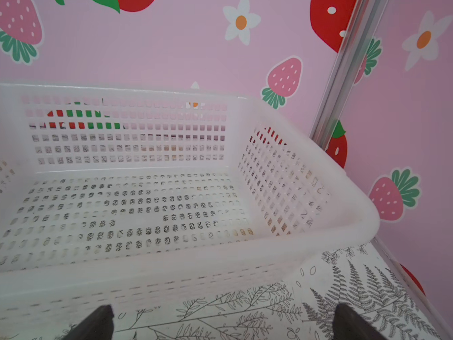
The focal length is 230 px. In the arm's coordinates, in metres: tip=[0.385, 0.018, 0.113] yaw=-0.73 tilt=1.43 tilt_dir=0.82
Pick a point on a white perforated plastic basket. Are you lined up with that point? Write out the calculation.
White perforated plastic basket: pixel (60, 181)
Going straight down, the gripper lands: below the image
Error right in the image ≈ -0.197 m
Error up in the image ≈ 0.198 m
Image right, in the arm's axes = (cos(yaw), sin(yaw)) = (cos(-0.73), sin(-0.73)) = (0.745, -0.667)
Image up, in the arm's axes = (-sin(yaw), cos(yaw)) = (0.667, 0.745)
Move = error right × image right + error up × image up = -0.197 × (0.745, -0.667) + 0.198 × (0.667, 0.745) = (-0.015, 0.279) m
Target = tip + move = (0.385, 0.018) + (-0.015, 0.279) = (0.370, 0.297) m
Distance to move = √((-0.015)² + 0.279²) = 0.279 m
Lined up (within 0.02 m)? 0.279 ≥ 0.02, so no
